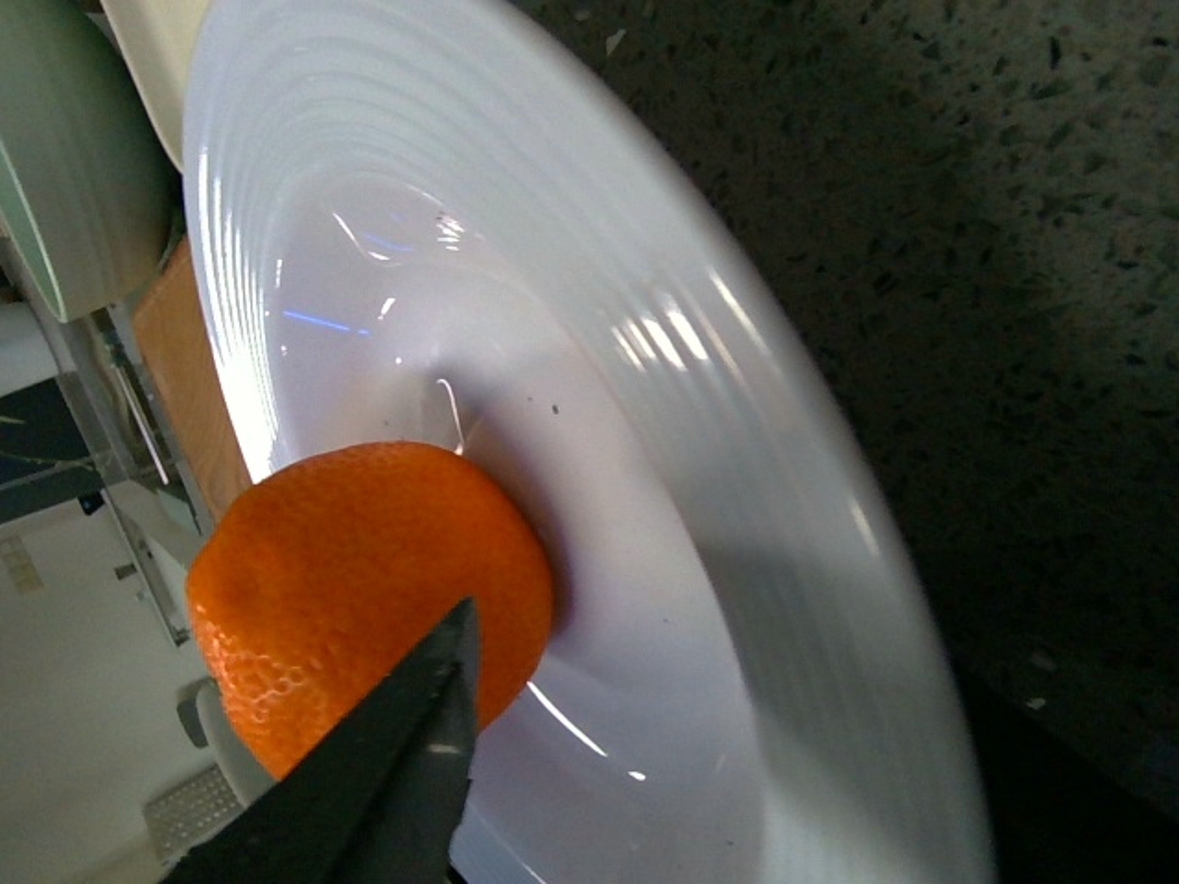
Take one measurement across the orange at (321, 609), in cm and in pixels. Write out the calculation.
True size ≈ 6.6 cm
Endpoints: (198, 641), (545, 554)
Size in pixels = √((545 − 198)² + (641 − 554)²) = 358 px
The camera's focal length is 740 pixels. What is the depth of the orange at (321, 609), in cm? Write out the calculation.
Distance = focal length × true size / size in pixels = 740 × 6.6 / 358 = 13.6 cm
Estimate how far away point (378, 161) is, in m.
0.102
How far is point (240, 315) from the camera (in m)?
0.179
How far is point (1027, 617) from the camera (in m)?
0.084
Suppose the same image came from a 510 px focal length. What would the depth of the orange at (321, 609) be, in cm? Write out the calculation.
Distance = focal length × true size / size in pixels = 510 × 6.6 / 358 = 9.4 cm
